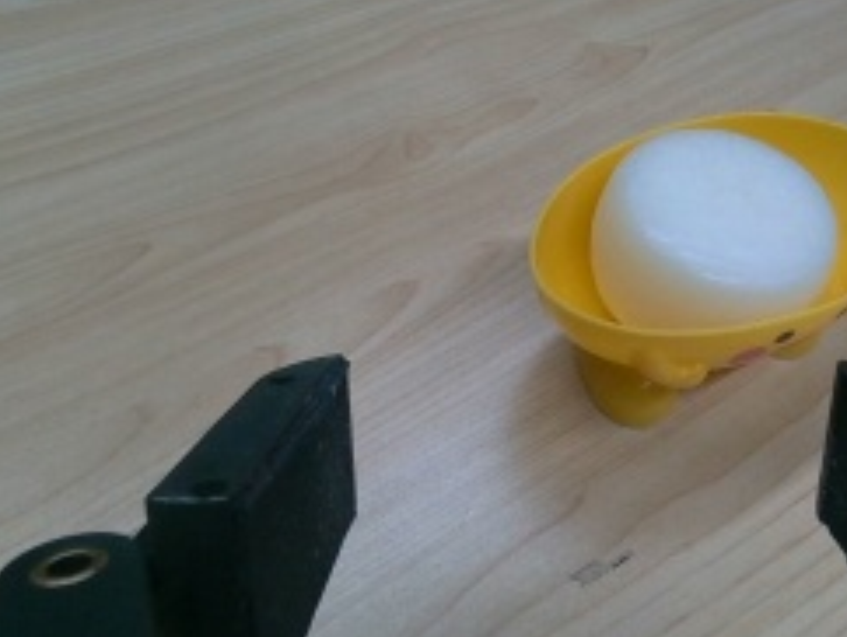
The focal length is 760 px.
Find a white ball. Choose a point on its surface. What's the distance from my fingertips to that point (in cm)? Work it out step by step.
Where the fingertips would meet: at (579, 418), depth ≈ 11.4 cm
White ball: at (712, 225), depth ≈ 19.7 cm
Ahead = object depth − fingertip depth = 19.7 − 11.4 = 8.3 cm
Right of the fingertips ≈ 4.2 cm
Down from the fingertips ≈ -4.4 cm
Straight-line distance = √(ahead² + right² + down²) = √(8.3² + 4.2² + (-4.4)²) = 10.3 cm
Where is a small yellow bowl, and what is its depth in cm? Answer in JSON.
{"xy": [642, 362], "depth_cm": 19.9}
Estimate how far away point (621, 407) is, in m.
0.232
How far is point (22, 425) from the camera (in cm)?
21.8
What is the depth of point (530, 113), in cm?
31.5
